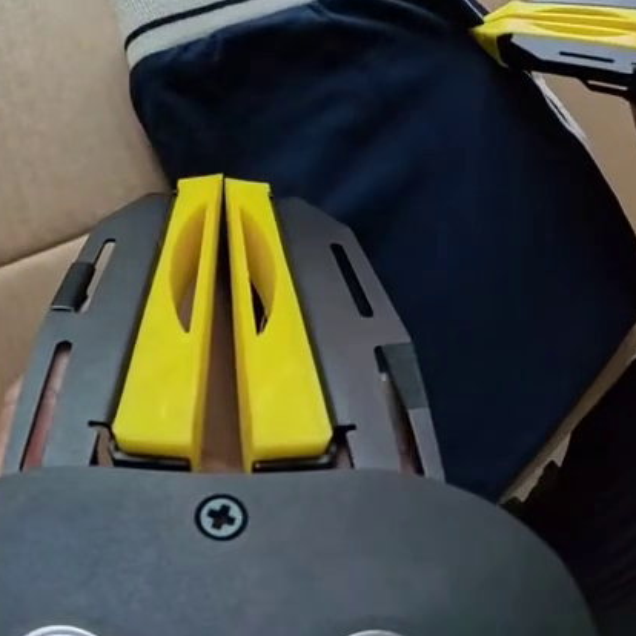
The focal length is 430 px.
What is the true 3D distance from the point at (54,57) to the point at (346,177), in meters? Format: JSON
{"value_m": 0.192}

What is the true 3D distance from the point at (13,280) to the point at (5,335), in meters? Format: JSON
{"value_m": 0.028}

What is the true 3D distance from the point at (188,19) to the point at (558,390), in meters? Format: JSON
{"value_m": 0.328}

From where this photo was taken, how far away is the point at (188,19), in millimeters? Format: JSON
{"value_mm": 182}

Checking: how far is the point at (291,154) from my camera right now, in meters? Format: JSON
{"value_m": 0.215}

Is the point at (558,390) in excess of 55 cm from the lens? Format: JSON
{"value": false}

